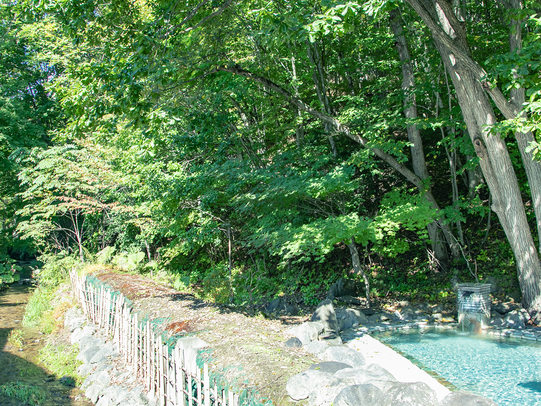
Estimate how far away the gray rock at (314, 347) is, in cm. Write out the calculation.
Endpoints: (304, 349), (328, 344)
Real size ≈ 34.2 cm
Size in the image = √((328 - 304)² + (349 - 344)²) = 25 px
Focal length ≈ 420 px
Distance = focal length · real size / size in the image = 420 · 34.2 / 25 = 574.6 cm
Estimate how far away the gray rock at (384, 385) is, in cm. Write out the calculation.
Endpoints: (367, 381), (400, 383)
Real size ≈ 27.6 cm
Size in the image = √((400 - 367)² + (383 - 381)²) = 33 px
Distance = focal length · real size / size in the image = 420 · 27.6 / 33 = 351.3 cm
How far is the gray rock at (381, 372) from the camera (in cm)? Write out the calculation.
Endpoints: (366, 365), (396, 380)
Real size ≈ 34.3 cm
Size in the image = √((396 - 366)² + (380 - 365)²) = 34 px
Distance = focal length · real size / size in the image = 420 · 34.3 / 34 = 423.7 cm
